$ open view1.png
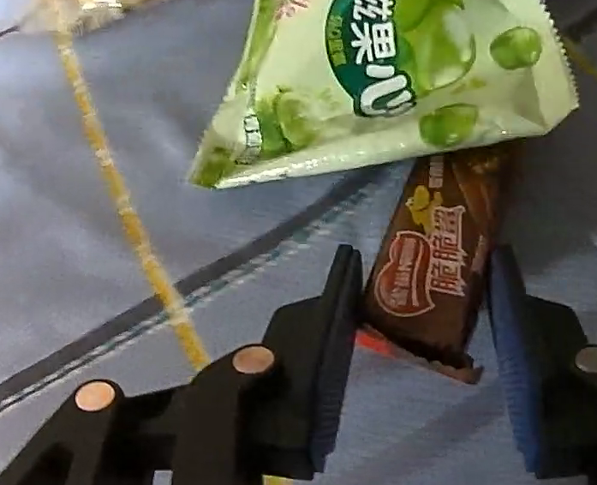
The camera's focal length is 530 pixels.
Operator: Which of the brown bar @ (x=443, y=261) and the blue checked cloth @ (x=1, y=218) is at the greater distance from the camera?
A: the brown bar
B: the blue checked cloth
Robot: B
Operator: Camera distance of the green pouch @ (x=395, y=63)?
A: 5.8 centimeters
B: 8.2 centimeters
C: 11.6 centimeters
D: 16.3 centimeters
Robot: C
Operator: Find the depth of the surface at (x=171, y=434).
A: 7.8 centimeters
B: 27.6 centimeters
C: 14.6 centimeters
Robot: A
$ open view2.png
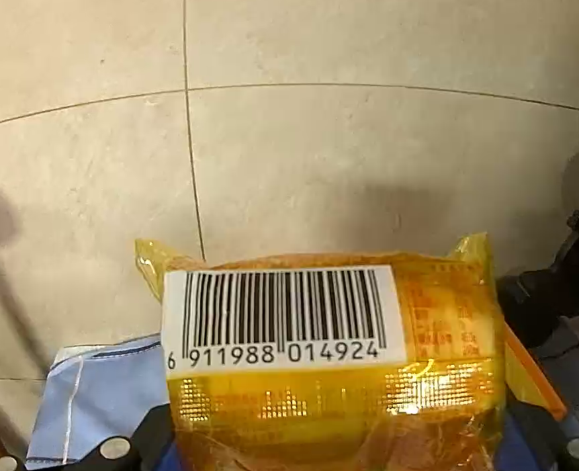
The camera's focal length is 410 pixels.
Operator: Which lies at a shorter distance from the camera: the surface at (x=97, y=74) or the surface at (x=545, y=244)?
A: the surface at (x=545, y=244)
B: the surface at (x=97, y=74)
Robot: B
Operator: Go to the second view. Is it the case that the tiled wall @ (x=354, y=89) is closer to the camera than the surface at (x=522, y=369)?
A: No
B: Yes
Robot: A
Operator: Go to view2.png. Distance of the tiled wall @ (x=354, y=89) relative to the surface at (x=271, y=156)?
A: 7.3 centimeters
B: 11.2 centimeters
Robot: B
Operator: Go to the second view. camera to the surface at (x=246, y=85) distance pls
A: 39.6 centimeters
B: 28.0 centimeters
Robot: A
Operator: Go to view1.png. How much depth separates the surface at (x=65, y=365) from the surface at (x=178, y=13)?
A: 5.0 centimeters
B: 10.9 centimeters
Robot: A
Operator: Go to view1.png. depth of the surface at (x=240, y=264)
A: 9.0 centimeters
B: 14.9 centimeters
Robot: B
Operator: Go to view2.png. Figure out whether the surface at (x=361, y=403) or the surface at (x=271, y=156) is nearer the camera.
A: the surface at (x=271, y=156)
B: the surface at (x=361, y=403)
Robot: B
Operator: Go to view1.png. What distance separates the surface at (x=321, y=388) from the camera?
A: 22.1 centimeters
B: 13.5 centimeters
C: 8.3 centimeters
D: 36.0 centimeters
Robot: C
